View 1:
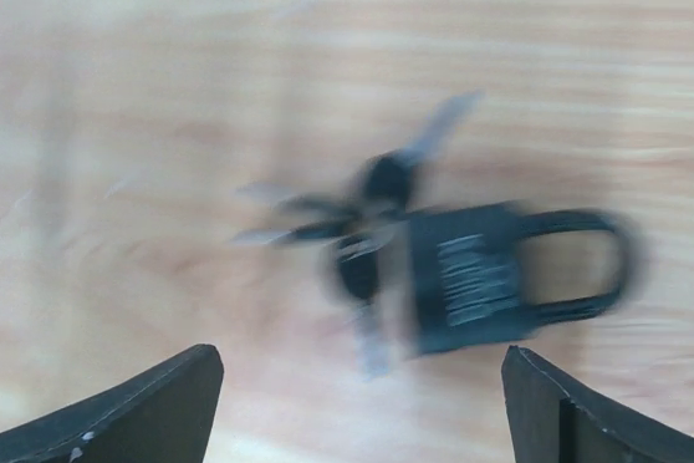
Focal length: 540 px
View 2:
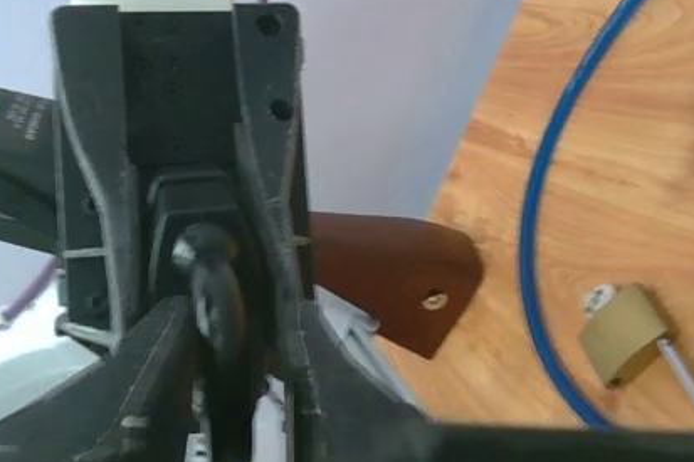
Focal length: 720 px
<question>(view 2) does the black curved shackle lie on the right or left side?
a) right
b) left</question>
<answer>b)</answer>
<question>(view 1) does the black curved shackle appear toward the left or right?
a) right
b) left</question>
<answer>a)</answer>
